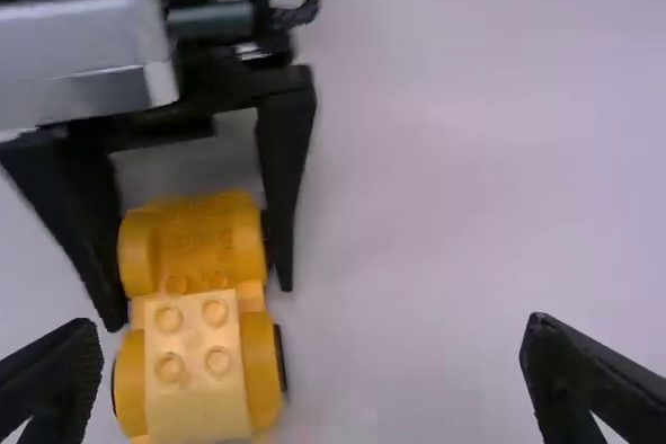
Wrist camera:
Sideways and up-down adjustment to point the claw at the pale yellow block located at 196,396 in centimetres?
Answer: Left: 3.6 cm, then down: 5.1 cm.
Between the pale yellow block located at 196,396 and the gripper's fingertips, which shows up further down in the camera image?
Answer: The pale yellow block located at 196,396.
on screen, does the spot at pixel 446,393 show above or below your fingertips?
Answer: Below.
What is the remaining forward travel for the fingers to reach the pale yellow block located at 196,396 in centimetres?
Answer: 2.6 cm.
